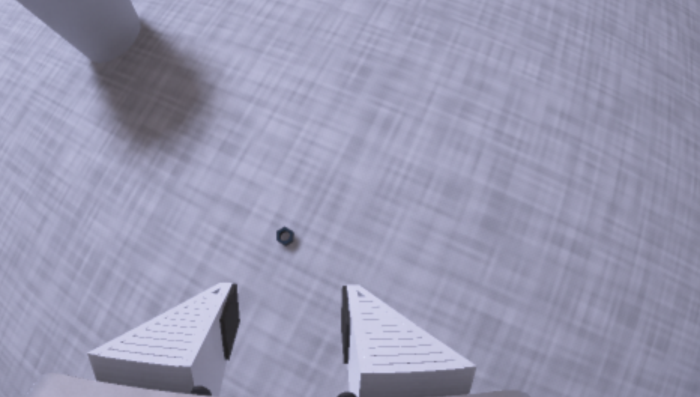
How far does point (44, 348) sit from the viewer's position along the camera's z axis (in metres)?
0.236

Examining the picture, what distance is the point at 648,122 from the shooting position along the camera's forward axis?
0.861 ft

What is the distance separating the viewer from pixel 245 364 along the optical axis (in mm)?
231

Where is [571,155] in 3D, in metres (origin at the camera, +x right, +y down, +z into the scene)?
(0.147, -0.027, 0.258)

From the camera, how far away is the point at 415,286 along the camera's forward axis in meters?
0.240

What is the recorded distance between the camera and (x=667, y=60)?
0.278 m

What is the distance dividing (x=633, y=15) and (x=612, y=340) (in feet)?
0.871

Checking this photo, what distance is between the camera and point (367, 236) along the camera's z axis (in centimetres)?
25.1

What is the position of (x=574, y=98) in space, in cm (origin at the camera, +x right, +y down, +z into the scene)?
(16.0, -6.9, 27.1)

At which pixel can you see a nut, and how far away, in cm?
(286, 230), 25.0 cm

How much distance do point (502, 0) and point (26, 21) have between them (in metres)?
0.470

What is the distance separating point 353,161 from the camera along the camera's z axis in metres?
0.266

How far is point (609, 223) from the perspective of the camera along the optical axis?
243 mm
